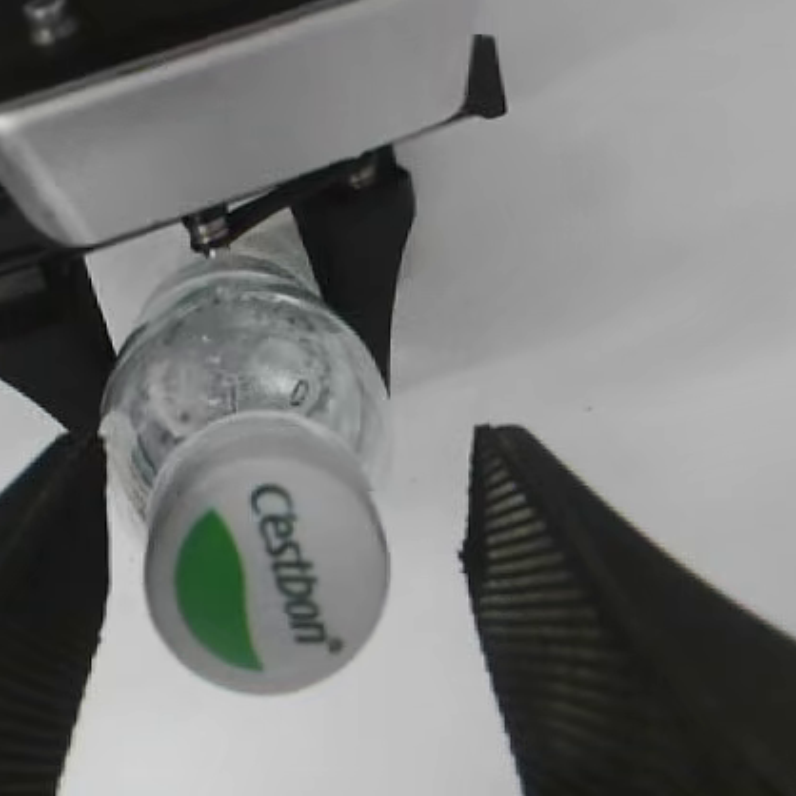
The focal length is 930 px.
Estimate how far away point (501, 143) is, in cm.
27.5
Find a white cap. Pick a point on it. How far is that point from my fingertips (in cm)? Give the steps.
Where the fingertips would meet: pixel (294, 500), depth ≈ 12.1 cm
White cap: pixel (265, 577), depth ≈ 11.2 cm
Forward = object depth - fingertip depth = 11.2 - 12.1 = -0.9 cm
Right of the fingertips ≈ -0.3 cm
Down from the fingertips ≈ 0.7 cm
Total distance = √(forward² + right² + down²) = √((-0.9)² + (-0.3)² + 0.7²) = 1.2 cm
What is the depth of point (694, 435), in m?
0.28
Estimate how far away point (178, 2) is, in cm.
11.7
